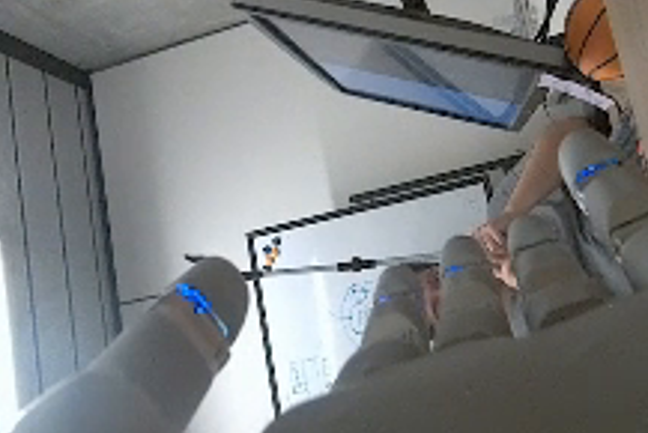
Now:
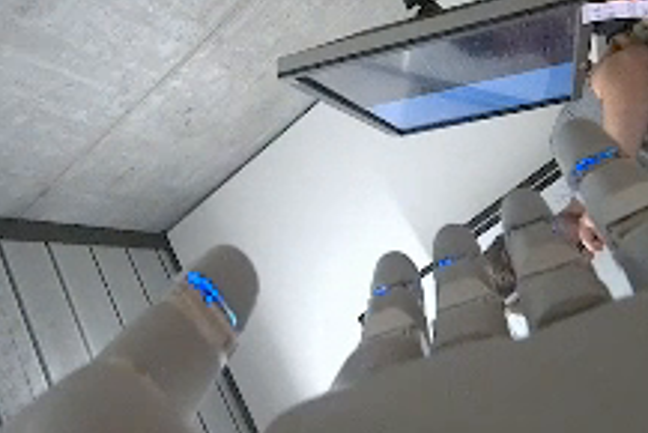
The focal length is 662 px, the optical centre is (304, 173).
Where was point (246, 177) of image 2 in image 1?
[187, 53]
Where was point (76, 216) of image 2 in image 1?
[0, 21]
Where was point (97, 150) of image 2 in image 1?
out of view
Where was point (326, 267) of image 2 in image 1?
[235, 173]
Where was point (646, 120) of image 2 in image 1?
hidden
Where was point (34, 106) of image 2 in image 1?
out of view
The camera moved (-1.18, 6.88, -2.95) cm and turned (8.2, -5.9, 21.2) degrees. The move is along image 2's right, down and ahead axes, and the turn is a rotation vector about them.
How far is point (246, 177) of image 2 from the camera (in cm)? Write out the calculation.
Same point in image 1: (187, 53)
Lens distortion: small, but non-square pixels can throw off triangulation
Depth by eye ≈ 268.1 cm
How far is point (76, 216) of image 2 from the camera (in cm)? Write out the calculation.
Same point in image 1: (0, 21)
Lens distortion: small, but non-square pixels can throw off triangulation
Depth by eye ≈ 234.9 cm
